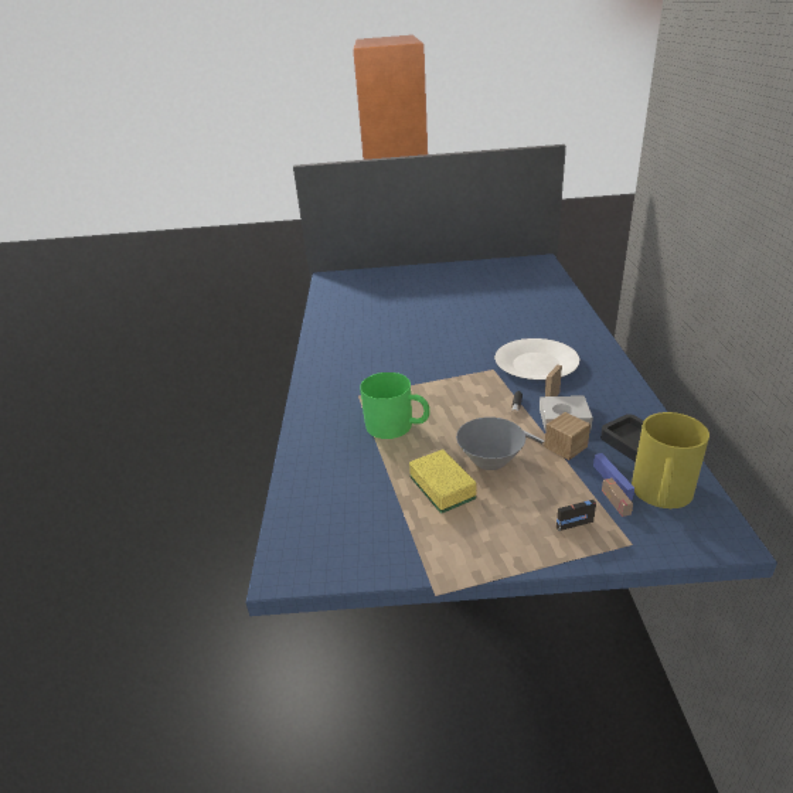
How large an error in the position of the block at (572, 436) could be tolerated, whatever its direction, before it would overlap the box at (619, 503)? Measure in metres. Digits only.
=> 0.07
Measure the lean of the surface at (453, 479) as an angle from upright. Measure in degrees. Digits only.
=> 90
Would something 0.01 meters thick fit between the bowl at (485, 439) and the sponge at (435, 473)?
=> yes
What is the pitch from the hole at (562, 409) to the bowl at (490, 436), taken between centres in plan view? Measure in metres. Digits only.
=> 0.16
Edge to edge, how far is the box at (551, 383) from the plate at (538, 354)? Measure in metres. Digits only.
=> 0.02
